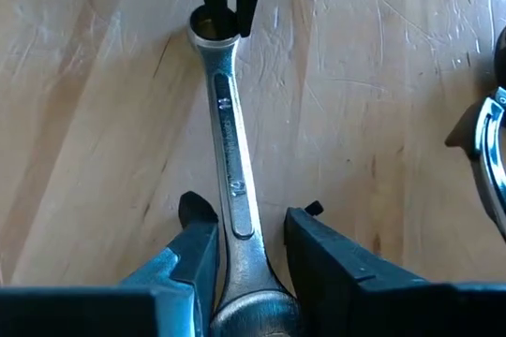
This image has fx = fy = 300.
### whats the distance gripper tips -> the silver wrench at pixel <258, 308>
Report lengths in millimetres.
Distance is 36 millimetres.

